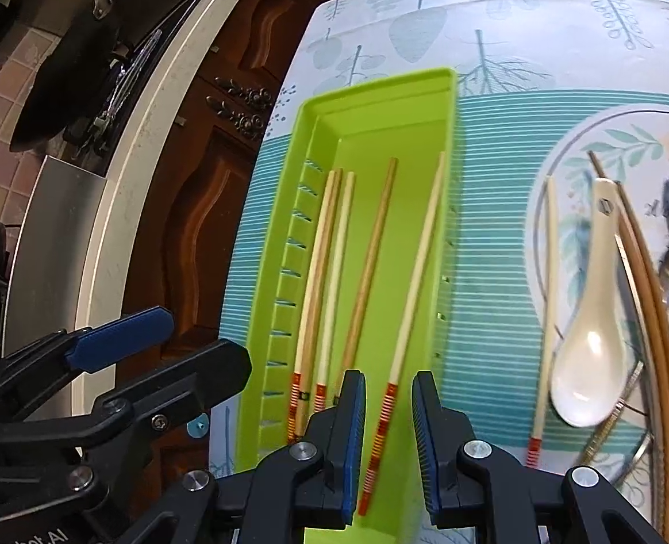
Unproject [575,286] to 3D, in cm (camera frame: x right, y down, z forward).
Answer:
(12.7, 0.6, 15.7)

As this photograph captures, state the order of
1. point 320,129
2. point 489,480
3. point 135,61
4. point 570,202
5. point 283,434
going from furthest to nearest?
1. point 135,61
2. point 320,129
3. point 283,434
4. point 570,202
5. point 489,480

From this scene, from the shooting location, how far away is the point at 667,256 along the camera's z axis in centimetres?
12.3

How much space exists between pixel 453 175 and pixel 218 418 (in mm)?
265

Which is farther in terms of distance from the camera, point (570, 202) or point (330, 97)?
point (330, 97)

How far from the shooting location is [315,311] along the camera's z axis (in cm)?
23.9

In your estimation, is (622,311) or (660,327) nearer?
(660,327)

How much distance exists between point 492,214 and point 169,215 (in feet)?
1.134

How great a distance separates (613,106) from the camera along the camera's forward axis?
160 millimetres

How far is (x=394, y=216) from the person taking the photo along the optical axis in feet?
0.747

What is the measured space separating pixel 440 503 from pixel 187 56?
1.593ft

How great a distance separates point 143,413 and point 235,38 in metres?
0.543

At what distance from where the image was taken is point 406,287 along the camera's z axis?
0.211 m

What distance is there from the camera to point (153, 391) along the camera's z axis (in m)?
0.089

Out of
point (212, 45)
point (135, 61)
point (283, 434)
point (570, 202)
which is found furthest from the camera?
point (135, 61)

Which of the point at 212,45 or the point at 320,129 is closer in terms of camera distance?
the point at 320,129

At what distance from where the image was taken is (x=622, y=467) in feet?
0.379

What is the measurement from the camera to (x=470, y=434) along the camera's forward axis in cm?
8.1

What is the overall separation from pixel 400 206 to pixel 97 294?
29.2 cm

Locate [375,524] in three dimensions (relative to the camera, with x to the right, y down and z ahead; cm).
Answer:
(2.0, 15.7, 18.0)

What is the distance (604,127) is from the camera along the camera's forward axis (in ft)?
0.533

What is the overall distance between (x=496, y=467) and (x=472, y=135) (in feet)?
0.688

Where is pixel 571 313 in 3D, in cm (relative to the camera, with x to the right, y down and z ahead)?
(12.4, 2.0, 15.5)
